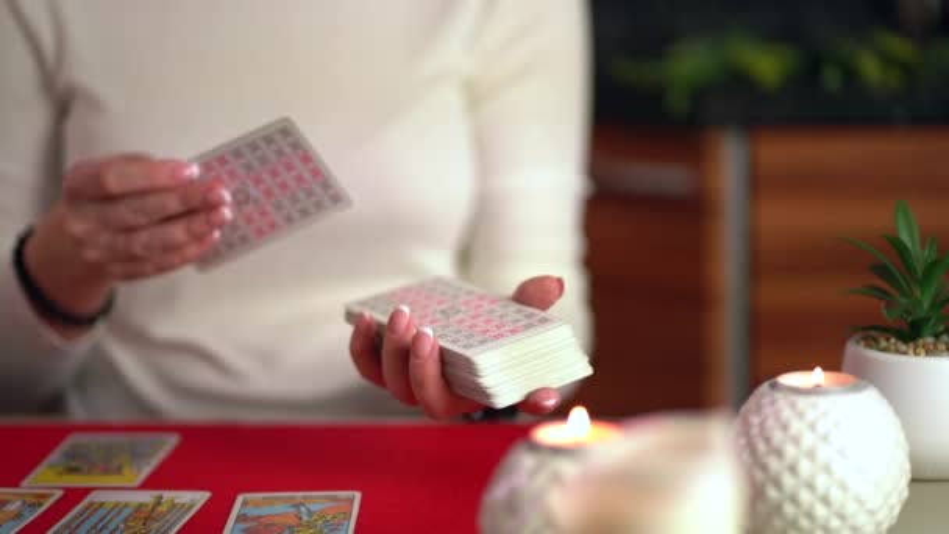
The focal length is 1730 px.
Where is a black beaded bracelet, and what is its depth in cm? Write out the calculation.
Location: (42, 297)
Edges: (13, 259), (91, 325)
Apparent size = √((91 - 13)² + (325 - 259)²) = 102 px
Physical size ≈ 6.0 cm
Distance = focal length × physical size / apparent size = 1730 × 6.0 / 102 = 101.8 cm
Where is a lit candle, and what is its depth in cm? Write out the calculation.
Location: (575, 431)
Edges: (531, 434), (620, 430)
Apparent size = √((620 - 531)² + (434 - 430)²) = 89 px
Physical size ≈ 3.4 cm
Distance = focal length × physical size / apparent size = 1730 × 3.4 / 89 = 66.1 cm
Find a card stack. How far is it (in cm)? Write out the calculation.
Location: (486, 341)
Edges: (348, 303), (586, 375)
Apparent size = √((586 - 348)² + (375 - 303)²) = 249 px
Physical size ≈ 11.7 cm
Distance = focal length × physical size / apparent size = 1730 × 11.7 / 249 = 81.3 cm
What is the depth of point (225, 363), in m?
1.10
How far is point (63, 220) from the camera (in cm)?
94.2
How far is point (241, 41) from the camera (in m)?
1.11
